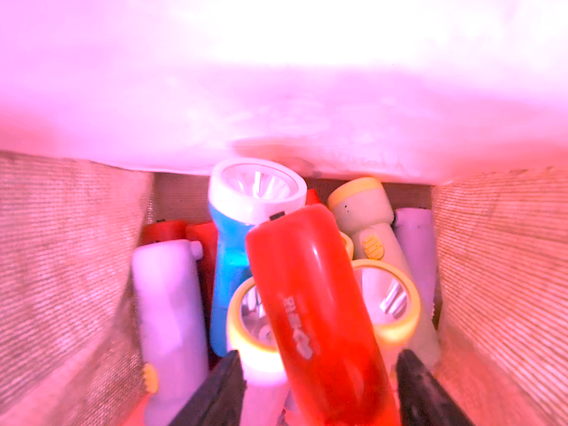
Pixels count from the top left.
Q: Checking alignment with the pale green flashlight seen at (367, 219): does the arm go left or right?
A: Right.
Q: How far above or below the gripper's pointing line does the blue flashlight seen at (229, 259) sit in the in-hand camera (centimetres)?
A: 0.1 centimeters up.
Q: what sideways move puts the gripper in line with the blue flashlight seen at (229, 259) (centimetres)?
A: 4.6 centimeters to the left.
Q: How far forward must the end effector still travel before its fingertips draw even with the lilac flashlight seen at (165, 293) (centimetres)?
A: 6.4 centimeters.
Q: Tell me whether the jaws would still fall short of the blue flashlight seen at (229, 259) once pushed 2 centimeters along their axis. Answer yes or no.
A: Yes.
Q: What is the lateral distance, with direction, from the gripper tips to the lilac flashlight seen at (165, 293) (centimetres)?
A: 9.4 centimeters to the left.
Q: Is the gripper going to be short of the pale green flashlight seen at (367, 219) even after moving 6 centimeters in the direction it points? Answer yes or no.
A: Yes.
